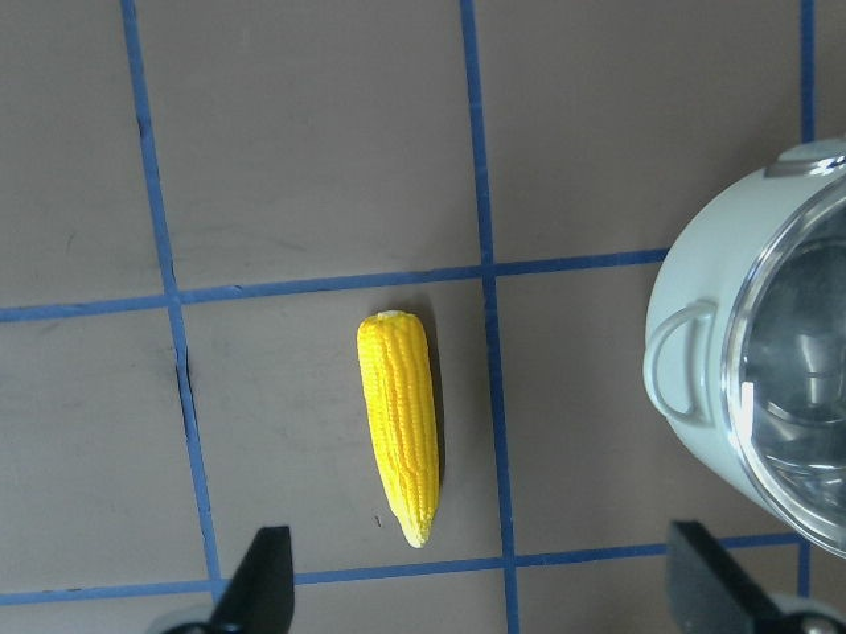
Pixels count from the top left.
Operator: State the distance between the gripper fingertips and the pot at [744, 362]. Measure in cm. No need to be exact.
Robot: 24cm
